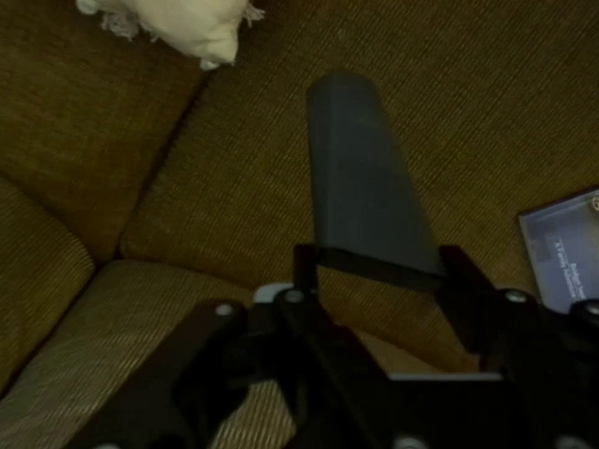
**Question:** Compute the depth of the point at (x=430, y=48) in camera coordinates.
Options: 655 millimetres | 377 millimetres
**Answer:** 377 millimetres

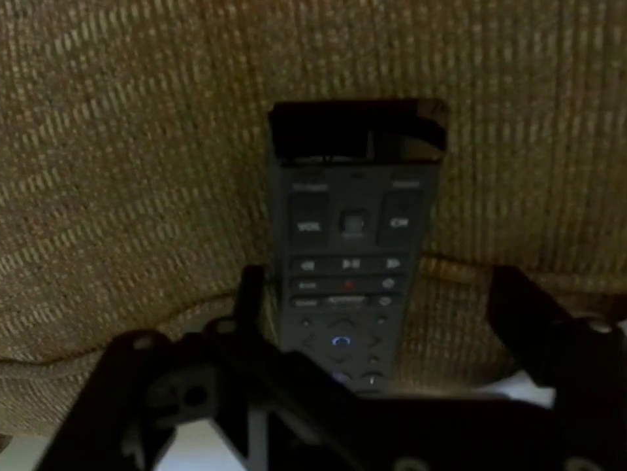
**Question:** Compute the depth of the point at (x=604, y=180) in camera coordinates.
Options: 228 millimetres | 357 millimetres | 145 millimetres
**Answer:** 145 millimetres

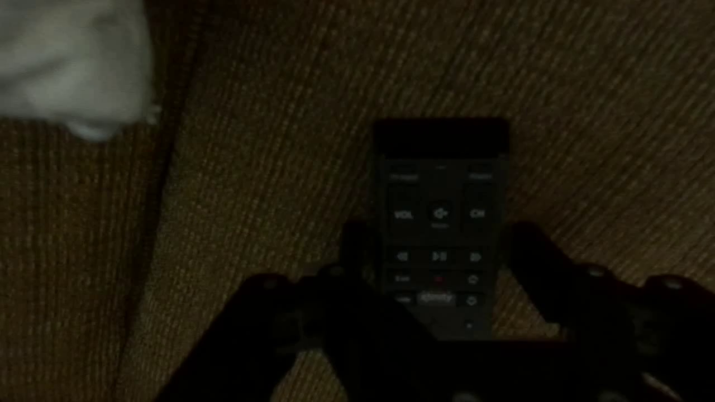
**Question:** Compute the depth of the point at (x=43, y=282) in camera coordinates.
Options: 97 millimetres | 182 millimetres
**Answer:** 182 millimetres

